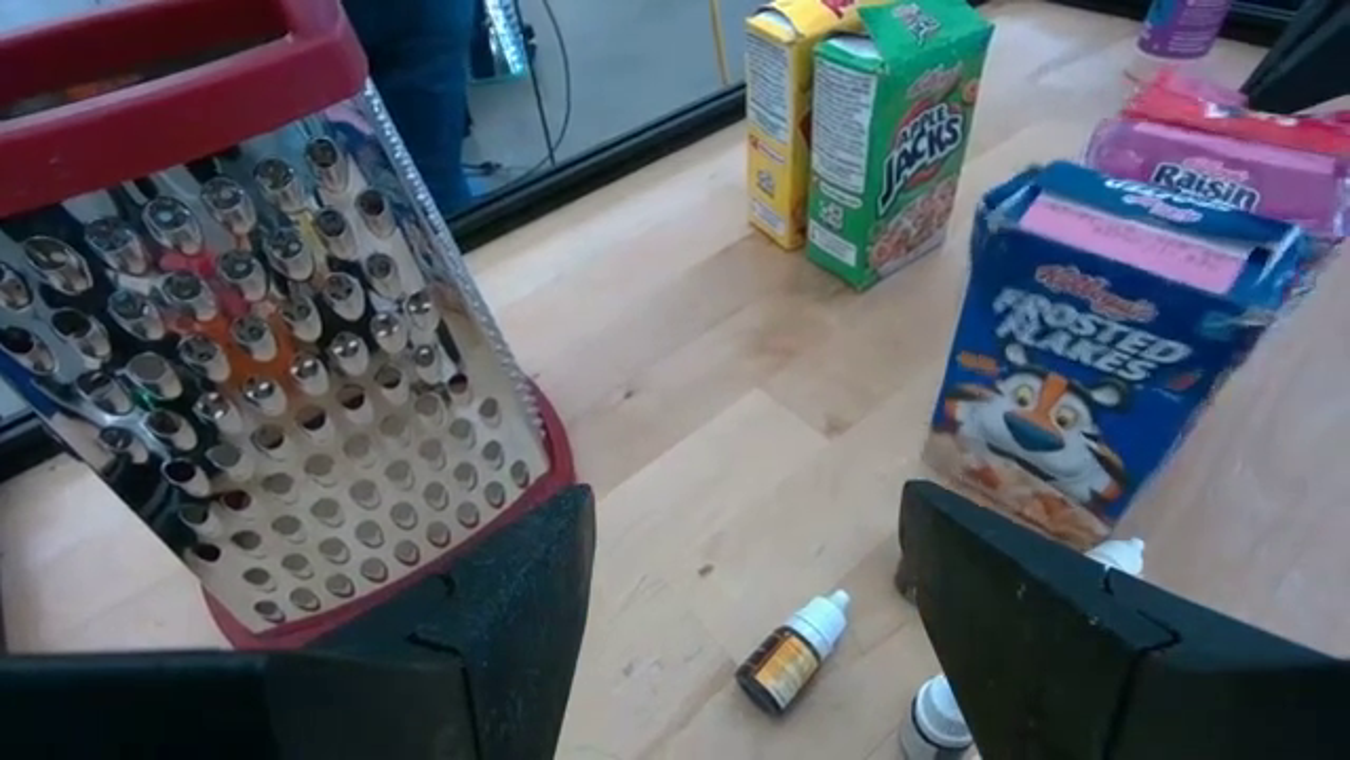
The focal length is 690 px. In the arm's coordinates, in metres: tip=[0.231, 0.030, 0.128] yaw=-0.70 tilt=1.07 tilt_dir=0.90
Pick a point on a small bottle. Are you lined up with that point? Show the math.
Small bottle: pixel (775, 672)
Spot straight below the gripper: (739, 747)
Gap right in the picture ≈ 0.012 m
Gap up in the picture ≈ 0.018 m
Picture right, in the arm's axes = (cos(yaw), sin(yaw)) = (cos(-0.70), sin(-0.70)) = (0.765, -0.644)
Picture up, in the arm's axes = (-sin(yaw), cos(yaw)) = (0.644, 0.765)
Move = gap right × picture right + gap up × picture up = 0.012 × (0.765, -0.644) + 0.018 × (0.644, 0.765) = (0.021, 0.006) m
Target = tip + move = (0.231, 0.030) + (0.021, 0.006) = (0.252, 0.036) m
Distance to move = √(0.021² + 0.006²) = 0.022 m
Lined up (within 0.02 m)? 0.022 ≥ 0.02, so no
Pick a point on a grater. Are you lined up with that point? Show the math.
Grater: pixel (256, 347)
Spot straight below the gripper: (739, 747)
Gap right in the picture ≈ -0.127 m
Gap up in the picture ≈ 0.072 m
Picture right, in the arm's axes = (cos(yaw), sin(yaw)) = (cos(-0.70), sin(-0.70)) = (0.765, -0.644)
Picture up, in the arm's axes = (-sin(yaw), cos(yaw)) = (0.644, 0.765)
Move = gap right × picture right + gap up × picture up = -0.127 × (0.765, -0.644) + 0.072 × (0.644, 0.765) = (-0.051, 0.137) m
Target = tip + move = (0.231, 0.030) + (-0.051, 0.137) = (0.180, 0.167) m
Distance to move = √((-0.051)² + 0.137²) = 0.146 m
Lined up (within 0.02 m)? 0.146 ≥ 0.02, so no
